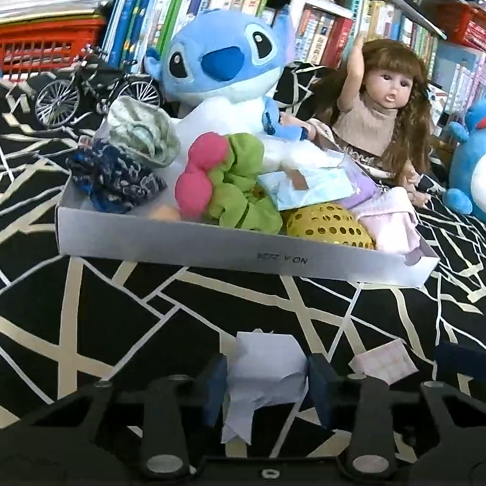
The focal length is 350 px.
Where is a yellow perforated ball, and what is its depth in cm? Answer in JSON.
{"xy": [327, 227], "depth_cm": 26.8}
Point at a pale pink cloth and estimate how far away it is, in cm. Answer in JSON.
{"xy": [392, 220], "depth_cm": 29.9}
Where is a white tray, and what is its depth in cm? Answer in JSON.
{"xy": [226, 250], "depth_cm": 22.9}
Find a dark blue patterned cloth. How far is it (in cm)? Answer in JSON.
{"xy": [113, 181], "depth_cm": 22.7}
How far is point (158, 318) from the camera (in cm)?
19.2
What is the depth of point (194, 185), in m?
0.250
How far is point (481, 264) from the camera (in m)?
0.417
